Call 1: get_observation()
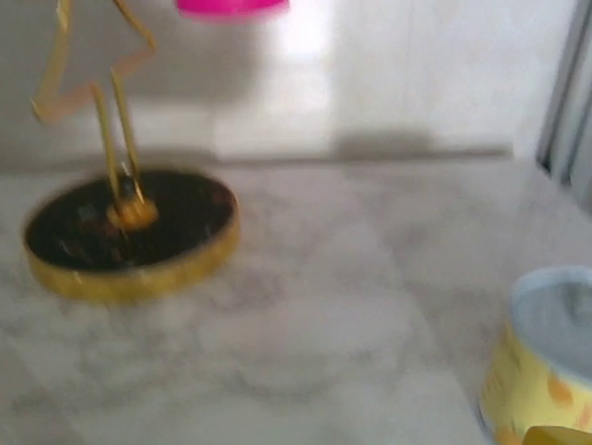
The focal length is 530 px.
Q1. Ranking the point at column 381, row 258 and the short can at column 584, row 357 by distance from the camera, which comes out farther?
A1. point at column 381, row 258

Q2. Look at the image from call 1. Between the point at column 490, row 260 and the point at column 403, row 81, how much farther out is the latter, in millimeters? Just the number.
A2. 124

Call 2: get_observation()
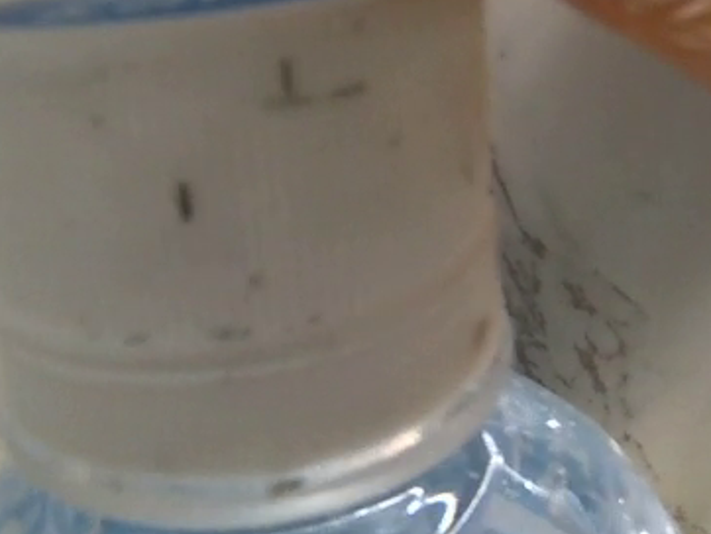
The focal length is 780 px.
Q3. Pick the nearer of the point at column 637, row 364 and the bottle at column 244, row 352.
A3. bottle at column 244, row 352

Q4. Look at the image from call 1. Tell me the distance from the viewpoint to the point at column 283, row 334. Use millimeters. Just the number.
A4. 302

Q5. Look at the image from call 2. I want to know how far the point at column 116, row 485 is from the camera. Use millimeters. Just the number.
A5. 66

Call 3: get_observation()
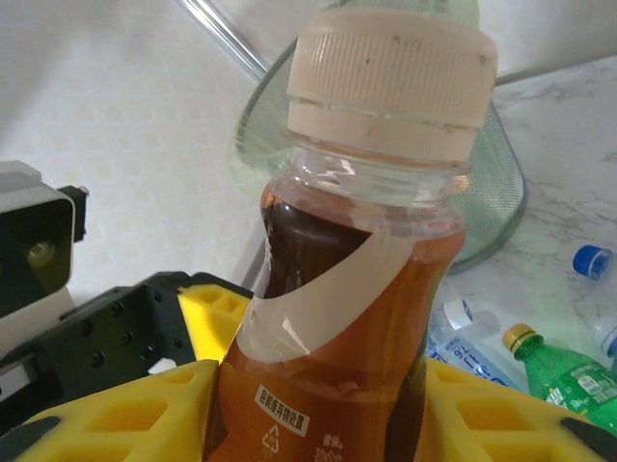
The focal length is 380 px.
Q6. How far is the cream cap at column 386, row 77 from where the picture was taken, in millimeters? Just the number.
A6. 53

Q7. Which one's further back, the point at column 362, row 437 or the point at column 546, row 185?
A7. point at column 546, row 185

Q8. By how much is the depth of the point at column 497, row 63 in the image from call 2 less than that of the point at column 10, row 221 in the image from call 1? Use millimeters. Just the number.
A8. 330

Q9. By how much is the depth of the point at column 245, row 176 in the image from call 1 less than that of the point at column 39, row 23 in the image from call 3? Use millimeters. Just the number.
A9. 114

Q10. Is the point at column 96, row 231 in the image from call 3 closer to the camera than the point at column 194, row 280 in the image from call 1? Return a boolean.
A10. False

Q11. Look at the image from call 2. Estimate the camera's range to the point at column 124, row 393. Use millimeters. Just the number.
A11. 64

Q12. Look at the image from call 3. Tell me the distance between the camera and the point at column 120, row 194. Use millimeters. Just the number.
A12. 671

